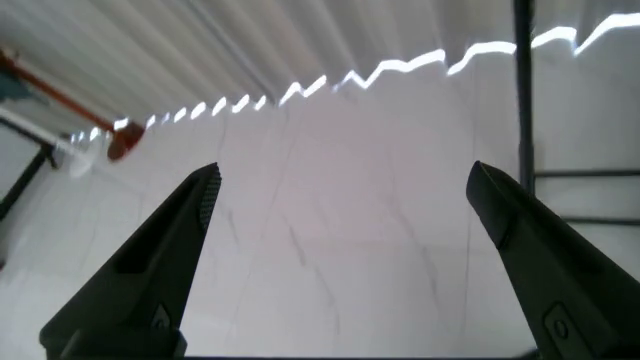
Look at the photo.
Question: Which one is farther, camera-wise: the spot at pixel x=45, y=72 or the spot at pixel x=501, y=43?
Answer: The spot at pixel x=45, y=72.

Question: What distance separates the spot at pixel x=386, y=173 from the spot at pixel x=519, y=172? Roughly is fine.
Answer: 45cm.

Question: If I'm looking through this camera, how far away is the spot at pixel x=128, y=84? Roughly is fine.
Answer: 205cm.

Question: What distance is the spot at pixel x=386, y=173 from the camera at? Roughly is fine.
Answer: 125cm.

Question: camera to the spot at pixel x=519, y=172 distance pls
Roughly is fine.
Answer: 97cm.

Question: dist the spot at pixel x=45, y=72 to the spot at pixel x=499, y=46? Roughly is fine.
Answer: 272cm.

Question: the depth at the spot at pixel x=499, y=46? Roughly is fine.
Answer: 127cm.

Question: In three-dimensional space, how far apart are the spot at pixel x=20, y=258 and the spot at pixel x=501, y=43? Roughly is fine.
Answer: 336cm.

